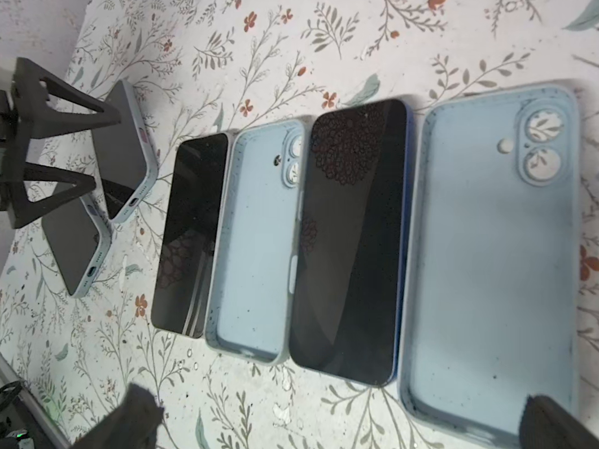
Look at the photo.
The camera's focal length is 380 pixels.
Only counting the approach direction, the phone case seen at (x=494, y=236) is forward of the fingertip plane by 92 millimeters.
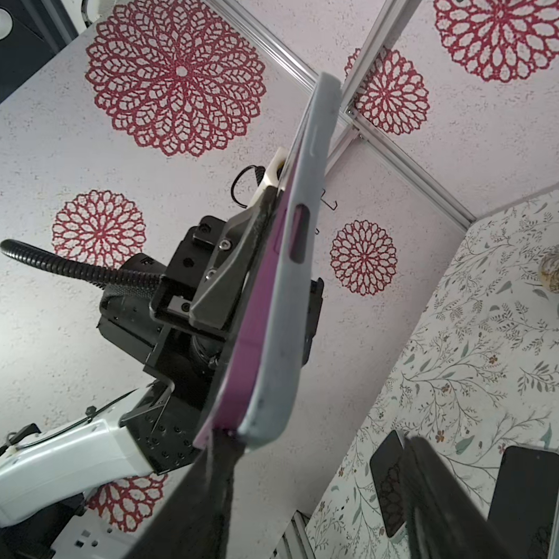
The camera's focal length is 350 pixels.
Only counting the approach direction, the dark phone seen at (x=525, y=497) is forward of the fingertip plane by 140 millimeters.
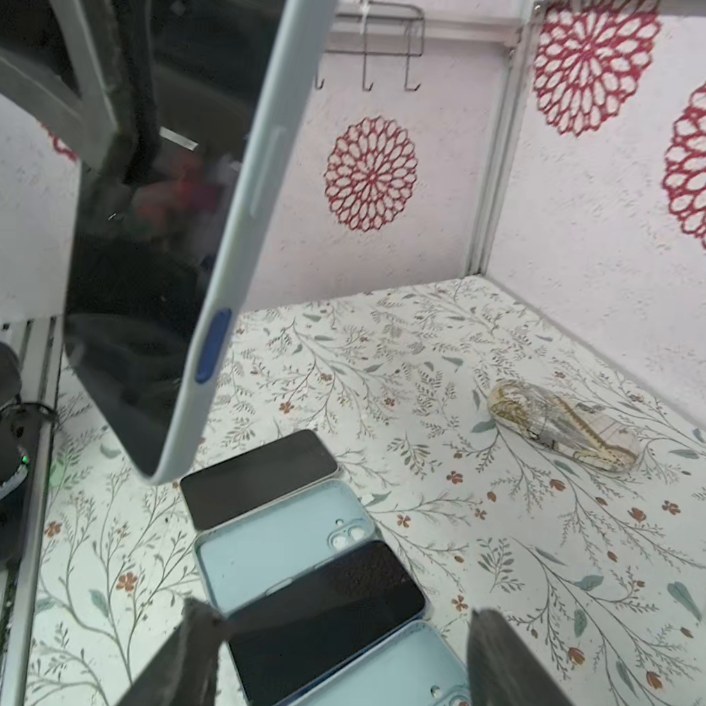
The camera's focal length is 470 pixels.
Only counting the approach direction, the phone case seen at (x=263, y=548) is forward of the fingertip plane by 232 millimeters.
